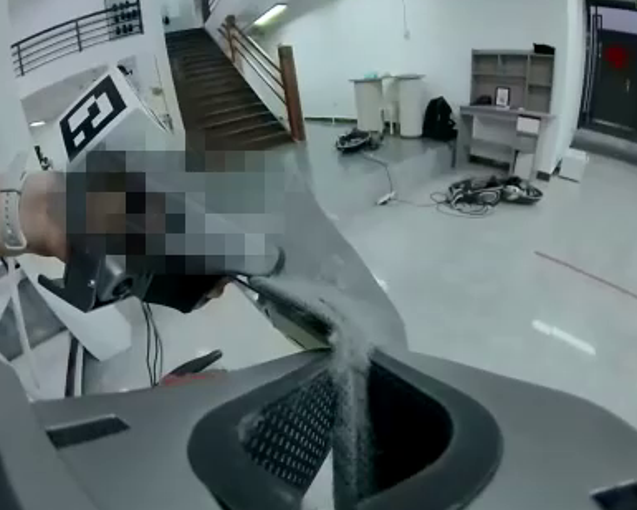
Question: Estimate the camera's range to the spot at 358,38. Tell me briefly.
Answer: From where the picture was taken, the spot at 358,38 is about 295.8 centimeters away.

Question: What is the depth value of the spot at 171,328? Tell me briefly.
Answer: From the viewpoint of this photo, the spot at 171,328 is 133.4 centimeters away.

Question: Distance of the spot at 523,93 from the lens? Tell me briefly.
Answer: In camera coordinates, the spot at 523,93 has a depth of 164.1 centimeters.

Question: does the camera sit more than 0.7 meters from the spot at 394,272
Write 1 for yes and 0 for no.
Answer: 1

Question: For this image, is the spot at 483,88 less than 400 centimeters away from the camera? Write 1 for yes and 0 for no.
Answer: 1

